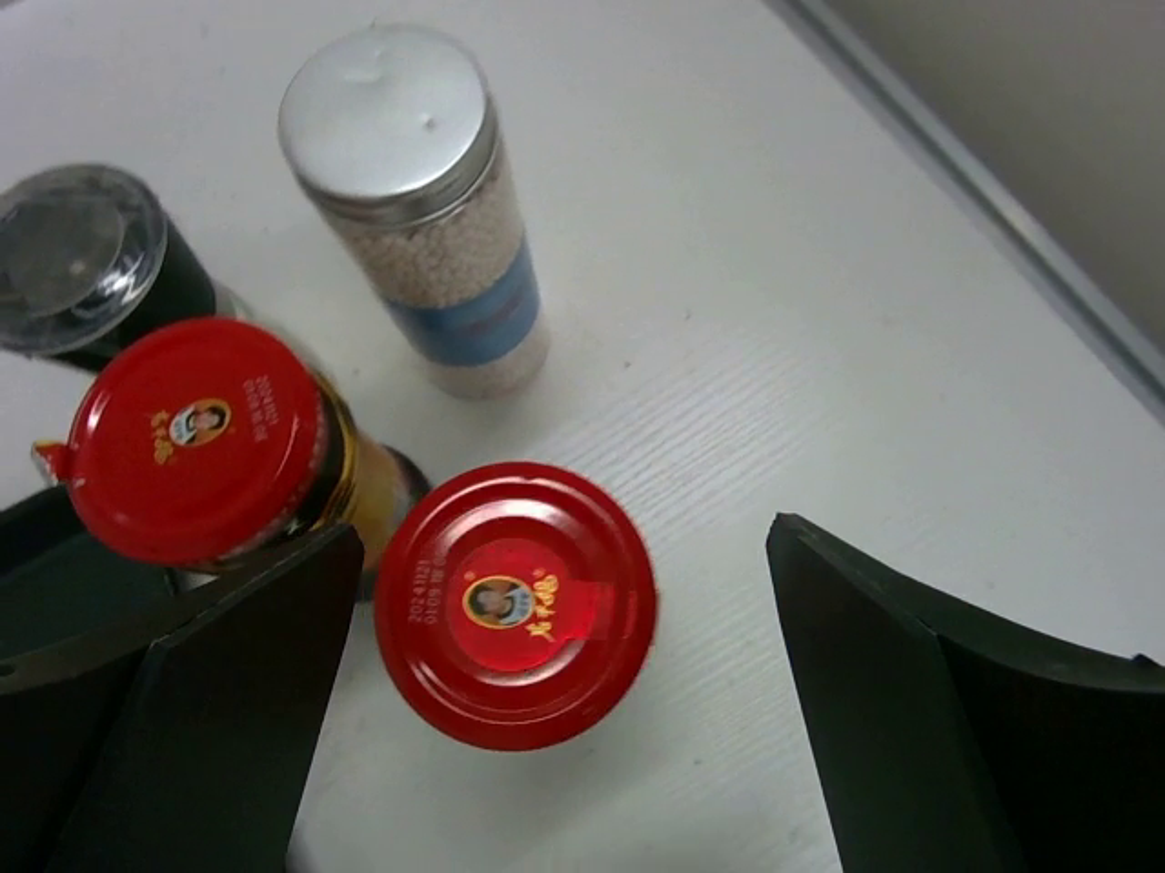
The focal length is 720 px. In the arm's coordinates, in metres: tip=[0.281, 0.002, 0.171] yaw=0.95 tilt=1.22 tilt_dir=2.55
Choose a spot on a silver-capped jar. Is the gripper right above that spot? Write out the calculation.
Silver-capped jar: pixel (390, 135)
Spot straight below the gripper: (570, 551)
Gap right in the picture ≈ -0.045 m
Gap up in the picture ≈ 0.106 m
Picture right, in the arm's axes = (cos(yaw), sin(yaw)) = (cos(0.95), sin(0.95)) = (0.582, 0.813)
Picture up, in the arm's axes = (-sin(yaw), cos(yaw)) = (-0.813, 0.582)
Move = gap right · picture right + gap up · picture up = -0.045 · (0.582, 0.813) + 0.106 · (-0.813, 0.582) = (-0.112, 0.025) m
New position = tip + move = (0.281, 0.002) + (-0.112, 0.025) = (0.169, 0.027) m
Length of the move = √((-0.112)² + 0.025²) = 0.115 m
Lined up (within 0.02 m)? 0.115 ≥ 0.02, so no
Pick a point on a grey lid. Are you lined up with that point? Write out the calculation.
Grey lid: pixel (82, 228)
Spot straight below the gripper: (570, 551)
Gap right in the picture ≈ -0.141 m
Gap up in the picture ≈ 0.096 m
Picture right, in the arm's axes = (cos(yaw), sin(yaw)) = (cos(0.95), sin(0.95)) = (0.582, 0.813)
Picture up, in the arm's axes = (-sin(yaw), cos(yaw)) = (-0.813, 0.582)
Move = gap right · picture right + gap up · picture up = -0.141 · (0.582, 0.813) + 0.096 · (-0.813, 0.582) = (-0.160, -0.059) m
New position = tip + move = (0.281, 0.002) + (-0.160, -0.059) = (0.121, -0.057) m
Length of the move = √((-0.160)² + (-0.059)²) = 0.171 m
Lined up (within 0.02 m)? 0.171 ≥ 0.02, so no
